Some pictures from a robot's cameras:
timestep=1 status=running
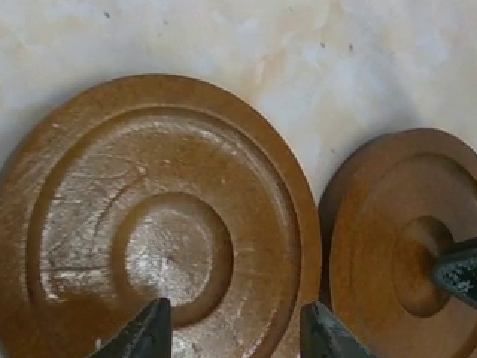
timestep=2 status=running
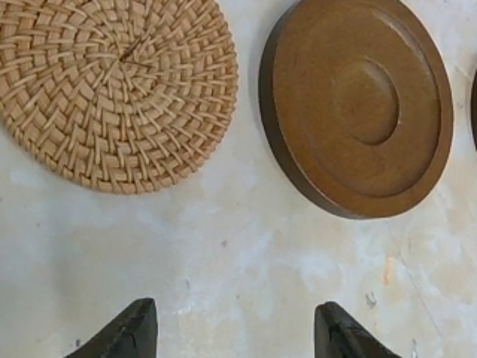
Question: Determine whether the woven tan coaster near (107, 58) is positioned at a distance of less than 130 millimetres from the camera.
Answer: No

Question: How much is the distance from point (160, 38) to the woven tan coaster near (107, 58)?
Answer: 24 millimetres

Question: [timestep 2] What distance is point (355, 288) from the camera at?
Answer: 268 millimetres

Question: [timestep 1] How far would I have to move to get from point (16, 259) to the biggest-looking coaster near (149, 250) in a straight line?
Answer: 37 millimetres

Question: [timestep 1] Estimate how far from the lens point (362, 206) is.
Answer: 215 millimetres

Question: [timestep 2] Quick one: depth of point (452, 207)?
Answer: 307 millimetres

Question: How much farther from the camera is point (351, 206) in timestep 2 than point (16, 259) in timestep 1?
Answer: 112 millimetres

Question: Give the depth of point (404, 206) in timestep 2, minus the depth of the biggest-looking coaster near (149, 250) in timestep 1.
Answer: 107 millimetres

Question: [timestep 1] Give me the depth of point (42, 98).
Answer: 164 millimetres

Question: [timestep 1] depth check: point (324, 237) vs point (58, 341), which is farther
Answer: Point (324, 237)

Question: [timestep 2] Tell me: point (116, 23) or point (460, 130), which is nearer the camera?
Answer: Point (116, 23)

